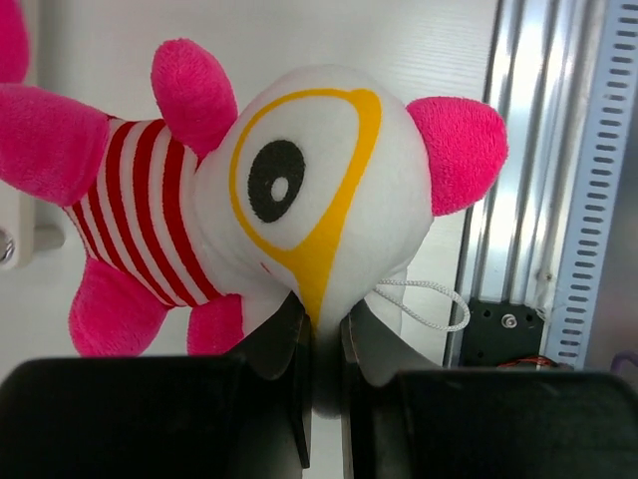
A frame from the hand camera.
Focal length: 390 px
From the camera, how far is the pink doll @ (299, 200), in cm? 10.3 centimetres, roughly.
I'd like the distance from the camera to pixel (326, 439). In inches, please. It's roughly 15.3 inches from the lens.
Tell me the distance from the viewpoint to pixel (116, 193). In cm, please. Depth: 14.2 centimetres.
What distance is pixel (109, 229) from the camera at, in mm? About 149 millimetres from the camera.
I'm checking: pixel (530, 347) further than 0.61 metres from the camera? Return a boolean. false
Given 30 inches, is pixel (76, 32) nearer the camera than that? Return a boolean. true
